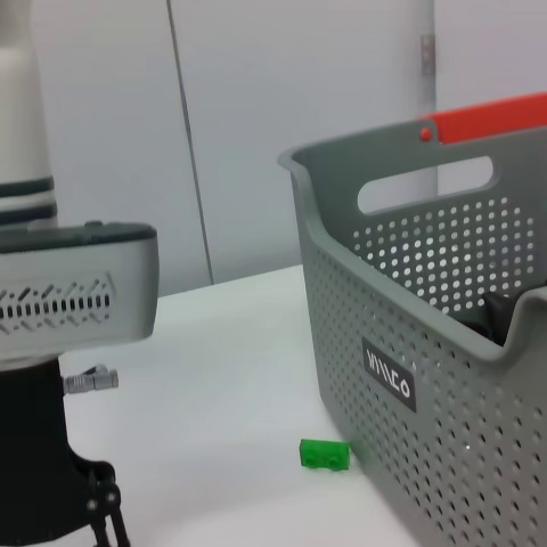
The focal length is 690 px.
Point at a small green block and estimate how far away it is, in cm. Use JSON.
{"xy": [327, 455], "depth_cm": 44.7}
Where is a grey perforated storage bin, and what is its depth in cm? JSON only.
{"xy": [439, 409], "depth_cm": 31.8}
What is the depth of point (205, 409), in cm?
54.1
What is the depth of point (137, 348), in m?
0.657
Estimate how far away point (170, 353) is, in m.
0.636
